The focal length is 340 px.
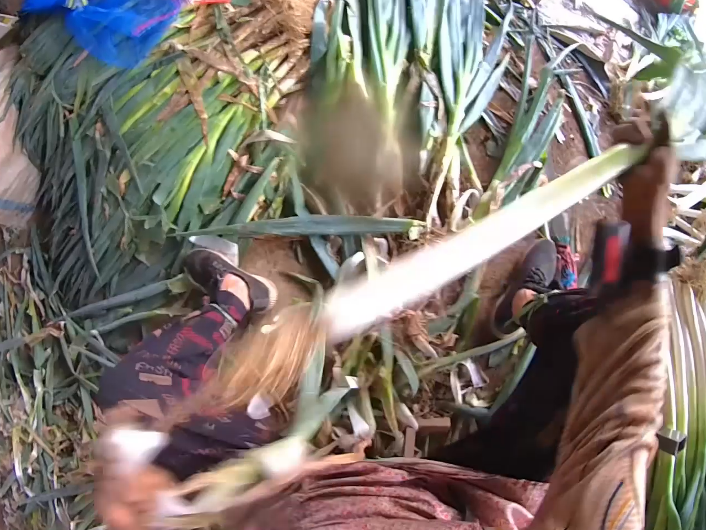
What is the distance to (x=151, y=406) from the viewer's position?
13.15 inches

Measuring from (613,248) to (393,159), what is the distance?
578 millimetres

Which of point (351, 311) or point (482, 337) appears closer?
point (351, 311)

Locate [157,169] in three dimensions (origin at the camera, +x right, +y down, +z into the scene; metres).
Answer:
(-0.460, -0.228, 0.688)

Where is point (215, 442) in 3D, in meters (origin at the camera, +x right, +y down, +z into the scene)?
(-0.164, 0.227, 0.360)

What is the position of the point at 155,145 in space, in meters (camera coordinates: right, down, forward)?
(-0.463, -0.286, 0.670)

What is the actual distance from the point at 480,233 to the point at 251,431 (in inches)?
15.11

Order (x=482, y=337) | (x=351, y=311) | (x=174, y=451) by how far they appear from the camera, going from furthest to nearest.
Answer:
(x=482, y=337), (x=174, y=451), (x=351, y=311)

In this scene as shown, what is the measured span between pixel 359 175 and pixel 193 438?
2.051 feet

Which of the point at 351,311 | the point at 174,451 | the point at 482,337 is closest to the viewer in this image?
the point at 351,311

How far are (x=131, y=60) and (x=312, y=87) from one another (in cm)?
46.3

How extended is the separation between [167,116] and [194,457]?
729mm

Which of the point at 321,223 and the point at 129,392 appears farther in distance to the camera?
the point at 321,223

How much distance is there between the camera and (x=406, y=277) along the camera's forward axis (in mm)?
255

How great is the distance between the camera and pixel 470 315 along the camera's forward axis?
0.715 meters

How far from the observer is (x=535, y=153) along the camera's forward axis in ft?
2.335

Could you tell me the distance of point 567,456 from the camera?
0.219 meters

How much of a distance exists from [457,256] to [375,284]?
69 mm

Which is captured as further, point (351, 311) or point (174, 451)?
point (174, 451)

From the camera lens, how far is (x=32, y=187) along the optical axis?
0.798 meters

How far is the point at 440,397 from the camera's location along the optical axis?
70.4 centimetres

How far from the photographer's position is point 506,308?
66.0 centimetres

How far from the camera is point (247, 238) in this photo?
2.601 feet
